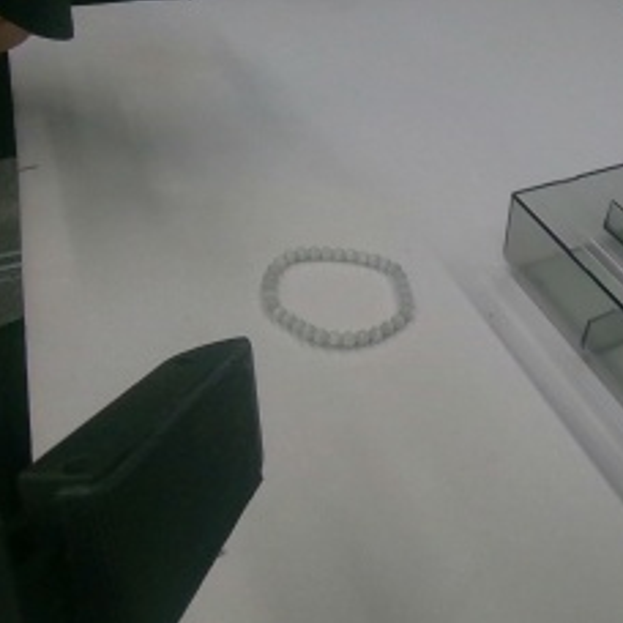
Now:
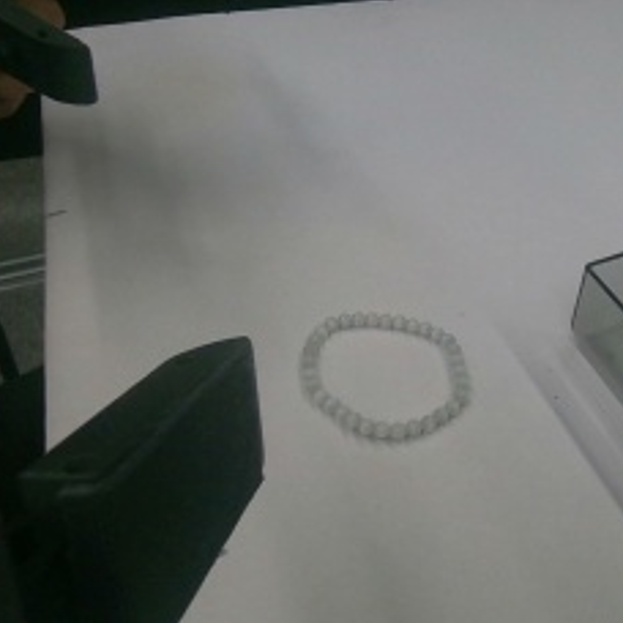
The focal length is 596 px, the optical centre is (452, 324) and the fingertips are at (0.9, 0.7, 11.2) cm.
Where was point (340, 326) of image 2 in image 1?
[297, 258]
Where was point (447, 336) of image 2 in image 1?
[393, 265]
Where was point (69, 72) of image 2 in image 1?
[49, 4]
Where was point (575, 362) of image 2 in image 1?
[508, 286]
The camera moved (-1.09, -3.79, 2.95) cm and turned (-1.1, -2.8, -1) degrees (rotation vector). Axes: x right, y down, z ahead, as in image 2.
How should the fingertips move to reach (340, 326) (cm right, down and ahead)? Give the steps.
In image 1: (297, 258)
Lens distortion: small
Corrected for the turn = (297, 258) rotated by (1.1, 2.8, 1) degrees = (329, 245)
Shift in y = 245 − 326 = -81 px
Pixels from centre = 245 − 324 = -79 px
Depth = (focal length × move down − pixels from centre × move ahead) / shift = (596 × (-3.79) − (-79) × 2.95) / (-81) = (-2258.84 − (-233.05)) / (-81) = -2025.79 / (-81) = 25.0 cm
Right of the camera = (x − centre x) × depth / focal length = (340 − 452) × 25.0 / 596 = -4.7 cm
Down from the camera = (y − centre y) × depth / focal length = (326 − 324) × 25.0 / 596 = 0.1 cm
Offset = (right, down, depth) − fingertips = (-4.7, 0.1, 25.0) − (0.9, 0.7, 11.2) = (-5.6, -0.6, 13.8) cm
Between the fingers? no
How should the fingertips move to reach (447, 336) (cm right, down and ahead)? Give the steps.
In image 1: (393, 265)
Lens distortion: small
Corrected for the turn = (393, 265) rotated by (1.1, 2.8, 1) degrees = (423, 253)
Shift in y = 253 − 336 = -83 px
Pixels from centre = 253 − 324 = -71 px
Depth = (focal length × move down − pixels from centre × move ahead) / shift = (596 × (-3.79) − (-71) × 2.95) / (-83) = (-2258.84 − (-209.45)) / (-83) = -2049.39 / (-83) = 24.7 cm
Right of the camera = (x − centre x) × depth / focal length = (447 − 452) × 24.7 / 596 = -0.2 cm
Down from the camera = (y − centre y) × depth / focal length = (336 − 324) × 24.7 / 596 = 0.5 cm
Offset = (right, down, depth) − fingertips = (-0.2, 0.5, 24.7) − (0.9, 0.7, 11.2) = (-1.1, -0.2, 13.5) cm
Between the fingers? no
